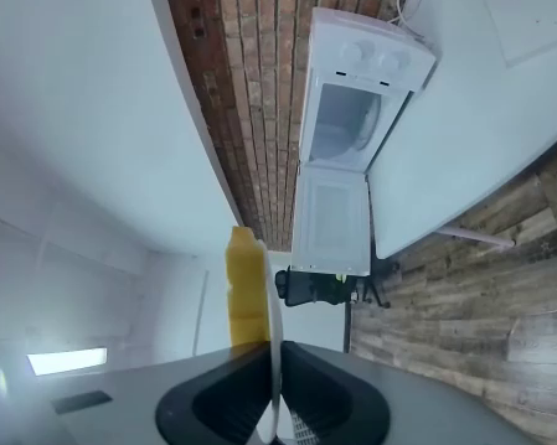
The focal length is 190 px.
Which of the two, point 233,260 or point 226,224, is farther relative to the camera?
point 226,224

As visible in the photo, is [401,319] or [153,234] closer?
[401,319]

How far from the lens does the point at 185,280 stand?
8.360 ft

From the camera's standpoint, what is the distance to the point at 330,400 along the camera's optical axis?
5.2 centimetres

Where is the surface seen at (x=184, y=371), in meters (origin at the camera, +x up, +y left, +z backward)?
(-0.058, 0.039, -0.056)

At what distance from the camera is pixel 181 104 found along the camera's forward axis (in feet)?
2.052

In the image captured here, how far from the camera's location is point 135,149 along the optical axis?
82.5 cm

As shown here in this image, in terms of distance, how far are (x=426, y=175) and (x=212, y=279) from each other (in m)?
2.740

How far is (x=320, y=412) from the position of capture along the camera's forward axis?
55 millimetres

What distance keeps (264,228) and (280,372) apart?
186.0 cm

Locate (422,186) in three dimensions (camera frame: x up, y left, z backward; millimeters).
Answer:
(87, -308, -348)

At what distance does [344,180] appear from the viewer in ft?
2.095

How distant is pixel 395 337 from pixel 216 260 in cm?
245.9

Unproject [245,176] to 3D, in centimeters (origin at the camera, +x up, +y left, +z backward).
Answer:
(30.2, 21.8, -122.2)

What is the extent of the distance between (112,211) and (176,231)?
68.1 cm

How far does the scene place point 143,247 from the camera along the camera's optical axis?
2.513m

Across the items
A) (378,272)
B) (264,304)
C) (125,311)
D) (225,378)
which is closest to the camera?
(225,378)

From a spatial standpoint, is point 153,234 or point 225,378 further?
point 153,234

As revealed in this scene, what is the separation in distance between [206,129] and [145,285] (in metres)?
2.773

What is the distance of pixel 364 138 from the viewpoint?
0.583 meters

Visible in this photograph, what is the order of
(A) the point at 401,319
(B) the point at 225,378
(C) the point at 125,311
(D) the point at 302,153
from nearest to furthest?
1. (B) the point at 225,378
2. (D) the point at 302,153
3. (A) the point at 401,319
4. (C) the point at 125,311

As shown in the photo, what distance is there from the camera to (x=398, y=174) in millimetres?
447

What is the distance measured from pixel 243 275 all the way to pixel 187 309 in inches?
112.99
